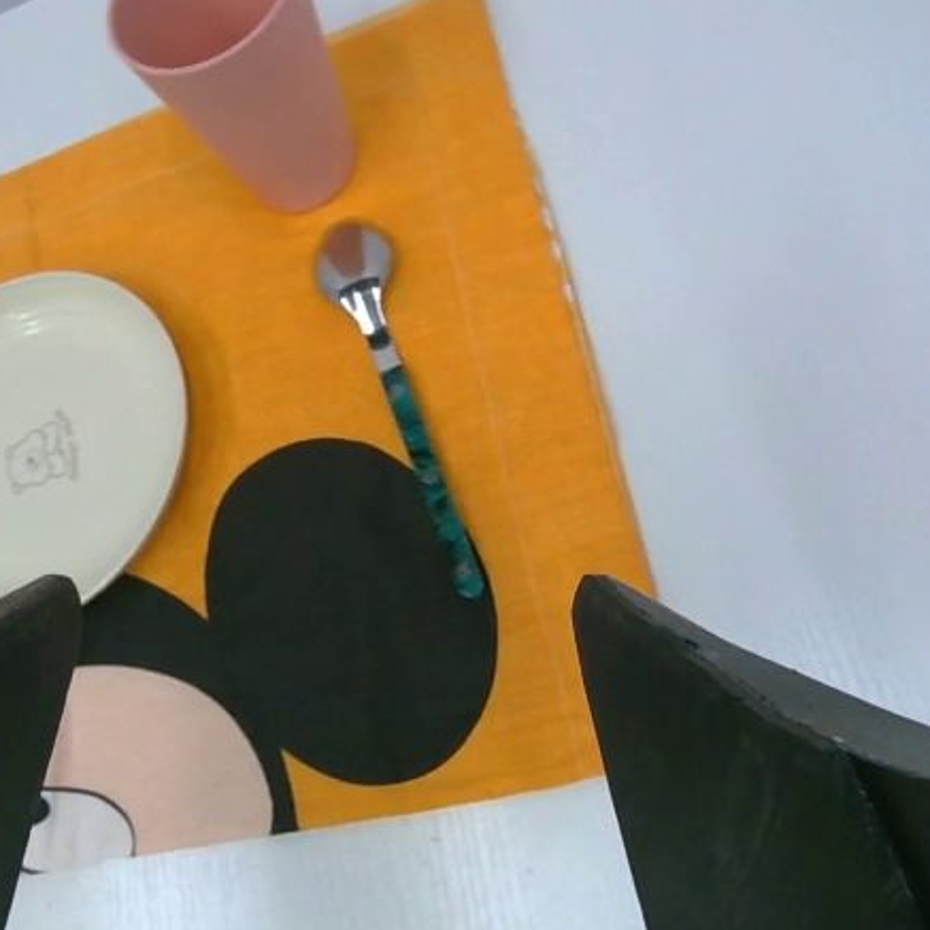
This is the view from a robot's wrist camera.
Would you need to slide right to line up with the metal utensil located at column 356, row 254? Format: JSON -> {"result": true}
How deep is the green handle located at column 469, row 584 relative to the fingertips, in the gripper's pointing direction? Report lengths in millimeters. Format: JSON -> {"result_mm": 117}
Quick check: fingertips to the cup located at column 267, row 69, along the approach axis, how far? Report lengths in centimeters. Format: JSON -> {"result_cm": 27.4}
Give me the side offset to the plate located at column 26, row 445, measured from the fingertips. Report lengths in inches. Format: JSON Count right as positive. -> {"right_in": -6.7}
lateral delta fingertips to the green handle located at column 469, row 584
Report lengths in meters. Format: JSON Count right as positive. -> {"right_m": 0.058}
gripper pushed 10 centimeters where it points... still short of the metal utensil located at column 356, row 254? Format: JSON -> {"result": true}
